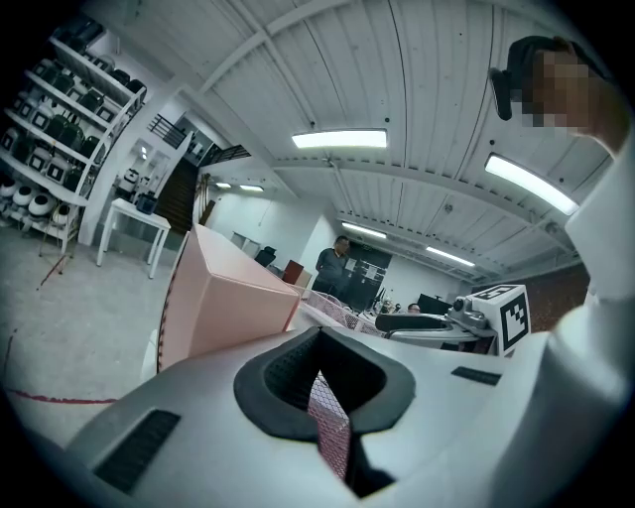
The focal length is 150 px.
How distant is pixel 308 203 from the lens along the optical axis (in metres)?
3.867

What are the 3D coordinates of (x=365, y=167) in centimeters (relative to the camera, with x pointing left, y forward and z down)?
(-72.3, 205.2, -132.8)

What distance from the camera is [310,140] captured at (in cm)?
158.4

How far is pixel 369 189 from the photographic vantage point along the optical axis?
2.680 metres

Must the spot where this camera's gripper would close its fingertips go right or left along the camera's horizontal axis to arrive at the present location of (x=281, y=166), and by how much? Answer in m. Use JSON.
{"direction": "left", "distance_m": 0.780}

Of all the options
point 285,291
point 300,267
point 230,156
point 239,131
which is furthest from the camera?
point 230,156

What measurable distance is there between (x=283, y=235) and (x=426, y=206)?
329.1 centimetres

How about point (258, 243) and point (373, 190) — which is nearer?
point (373, 190)

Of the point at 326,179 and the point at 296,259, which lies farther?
the point at 296,259

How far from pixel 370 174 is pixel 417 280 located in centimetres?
385.1

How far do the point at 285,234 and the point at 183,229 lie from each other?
3115mm

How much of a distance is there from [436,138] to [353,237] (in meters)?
3.747

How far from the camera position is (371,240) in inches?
183.09

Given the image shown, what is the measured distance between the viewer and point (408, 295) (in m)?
4.264

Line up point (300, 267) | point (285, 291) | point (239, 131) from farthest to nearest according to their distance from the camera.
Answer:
point (300, 267), point (239, 131), point (285, 291)

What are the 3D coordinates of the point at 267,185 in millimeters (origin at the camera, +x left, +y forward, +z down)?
(1607, 4351, -2172)

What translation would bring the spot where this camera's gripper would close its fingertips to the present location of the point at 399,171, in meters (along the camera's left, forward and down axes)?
(-1.141, 1.708, -1.228)

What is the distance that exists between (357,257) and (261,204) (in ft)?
11.770

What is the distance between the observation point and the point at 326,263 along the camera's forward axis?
89.72 inches

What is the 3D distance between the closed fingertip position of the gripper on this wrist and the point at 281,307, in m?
0.042

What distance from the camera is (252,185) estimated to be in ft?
13.989

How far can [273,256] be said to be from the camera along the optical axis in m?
3.219

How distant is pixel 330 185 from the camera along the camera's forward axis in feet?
10.283

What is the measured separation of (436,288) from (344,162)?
4.607m

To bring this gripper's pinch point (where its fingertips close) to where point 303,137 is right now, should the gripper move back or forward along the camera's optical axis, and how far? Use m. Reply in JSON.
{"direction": "forward", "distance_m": 1.469}

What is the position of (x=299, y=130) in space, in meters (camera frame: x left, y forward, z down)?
(0.299, 1.940, -1.926)

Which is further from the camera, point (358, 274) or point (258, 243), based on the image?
point (358, 274)
